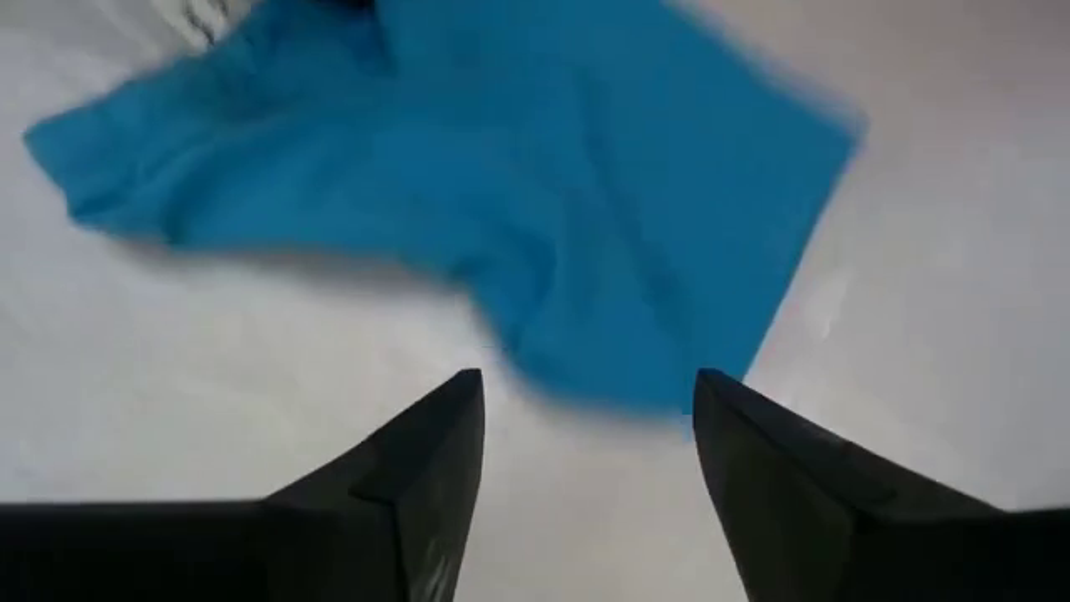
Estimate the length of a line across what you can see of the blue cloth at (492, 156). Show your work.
True size ≈ 28.5 cm
Endpoints: (205, 55), (796, 264)
Size in the image = √((796 - 205)² + (264 - 55)²) = 627 px
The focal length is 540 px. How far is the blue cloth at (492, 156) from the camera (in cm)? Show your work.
Depth = focal length × true size / size in the image = 540 × 28.5 / 627 = 24.5 cm
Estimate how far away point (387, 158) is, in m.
0.243
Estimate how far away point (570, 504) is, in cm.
21.0
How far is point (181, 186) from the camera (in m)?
0.227
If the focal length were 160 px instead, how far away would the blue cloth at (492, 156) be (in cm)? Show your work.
Depth = focal length × true size / size in the image = 160 × 28.5 / 627 = 7.3 cm
